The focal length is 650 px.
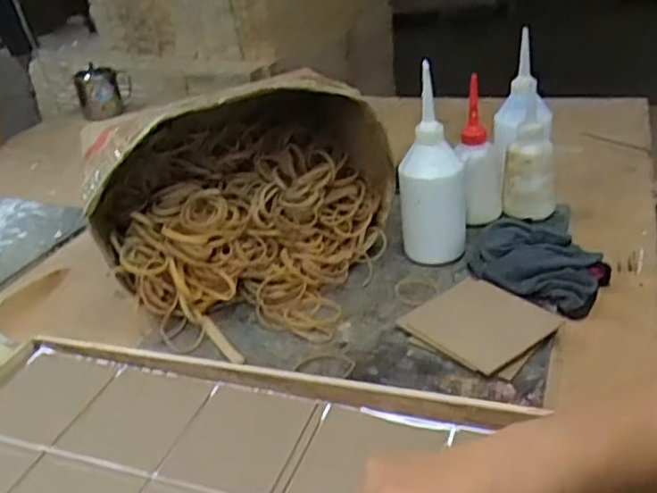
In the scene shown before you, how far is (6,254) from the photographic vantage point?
0.886 m

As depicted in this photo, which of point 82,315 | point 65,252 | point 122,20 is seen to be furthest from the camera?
point 122,20

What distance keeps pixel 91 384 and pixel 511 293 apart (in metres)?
0.429

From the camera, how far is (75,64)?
220.8cm

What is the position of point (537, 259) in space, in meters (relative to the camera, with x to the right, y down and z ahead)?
(0.212, 0.013, 0.663)

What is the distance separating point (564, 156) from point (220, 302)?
1.758 ft

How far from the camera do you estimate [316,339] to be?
2.099ft

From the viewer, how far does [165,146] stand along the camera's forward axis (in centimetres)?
77.2

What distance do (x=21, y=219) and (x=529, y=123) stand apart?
734 millimetres

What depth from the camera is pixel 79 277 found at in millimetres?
833

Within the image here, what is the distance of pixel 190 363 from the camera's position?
62.2 centimetres

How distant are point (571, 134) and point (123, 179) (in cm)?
65.5

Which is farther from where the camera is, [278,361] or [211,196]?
[211,196]

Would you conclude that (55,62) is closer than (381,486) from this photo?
No

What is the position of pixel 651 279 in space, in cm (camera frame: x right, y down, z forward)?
(34.7, 3.5, 70.2)

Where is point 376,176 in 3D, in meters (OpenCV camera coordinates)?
(0.055, -0.081, 0.758)

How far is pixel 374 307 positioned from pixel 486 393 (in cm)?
16.5

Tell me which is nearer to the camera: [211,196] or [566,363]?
[566,363]

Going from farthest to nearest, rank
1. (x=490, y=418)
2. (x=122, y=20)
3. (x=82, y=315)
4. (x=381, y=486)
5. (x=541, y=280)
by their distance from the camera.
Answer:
(x=122, y=20)
(x=82, y=315)
(x=541, y=280)
(x=490, y=418)
(x=381, y=486)

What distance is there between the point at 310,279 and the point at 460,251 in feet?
0.623

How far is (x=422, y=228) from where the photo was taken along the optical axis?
2.470ft

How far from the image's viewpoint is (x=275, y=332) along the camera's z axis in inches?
25.98

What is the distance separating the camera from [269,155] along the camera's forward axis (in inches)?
29.86
